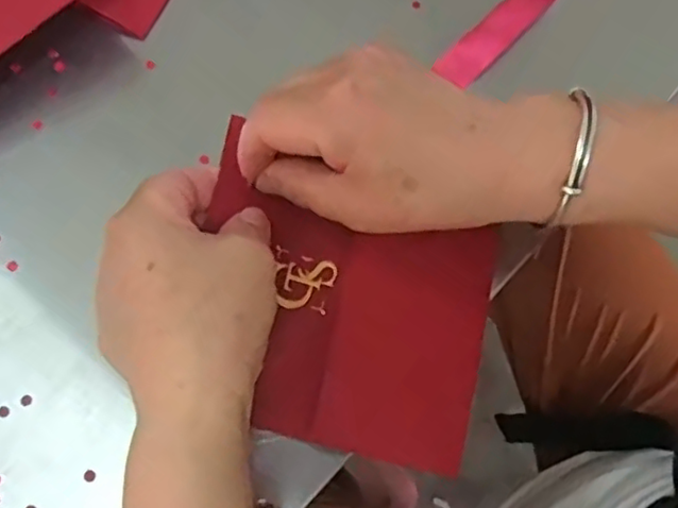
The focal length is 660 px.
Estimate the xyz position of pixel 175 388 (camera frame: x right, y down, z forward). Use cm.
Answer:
(-5.4, 4.4, 21.4)

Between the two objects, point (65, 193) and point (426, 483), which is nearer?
point (65, 193)

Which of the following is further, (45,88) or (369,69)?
(45,88)

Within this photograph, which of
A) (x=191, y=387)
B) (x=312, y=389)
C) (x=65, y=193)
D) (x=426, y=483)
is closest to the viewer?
(x=191, y=387)

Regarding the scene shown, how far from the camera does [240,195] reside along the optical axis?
29.9 cm

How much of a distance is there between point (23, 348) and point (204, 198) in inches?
4.23

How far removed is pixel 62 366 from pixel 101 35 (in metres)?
0.178

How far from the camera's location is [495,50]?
36.9 centimetres

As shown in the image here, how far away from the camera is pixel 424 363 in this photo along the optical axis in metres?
0.309

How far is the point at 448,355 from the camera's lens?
31.2 cm

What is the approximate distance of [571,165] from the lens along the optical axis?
0.859ft

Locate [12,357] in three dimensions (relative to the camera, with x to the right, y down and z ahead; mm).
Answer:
(-148, 47, 292)

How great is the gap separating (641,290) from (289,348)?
0.983 feet

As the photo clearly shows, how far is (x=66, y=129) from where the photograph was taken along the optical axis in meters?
0.339

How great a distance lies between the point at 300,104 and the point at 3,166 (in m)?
0.169

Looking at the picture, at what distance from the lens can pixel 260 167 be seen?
11.37 inches

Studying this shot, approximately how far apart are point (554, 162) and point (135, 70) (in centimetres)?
22.9

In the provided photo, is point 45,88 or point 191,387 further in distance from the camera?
point 45,88

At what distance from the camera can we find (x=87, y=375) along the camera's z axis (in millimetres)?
293

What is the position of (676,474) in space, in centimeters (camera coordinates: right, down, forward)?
(17.4, 11.4, 34.4)

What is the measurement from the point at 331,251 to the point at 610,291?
26.4cm

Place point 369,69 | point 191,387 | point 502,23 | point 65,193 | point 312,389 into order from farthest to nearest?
point 502,23 > point 65,193 > point 312,389 > point 369,69 > point 191,387

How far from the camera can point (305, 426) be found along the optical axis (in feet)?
0.951
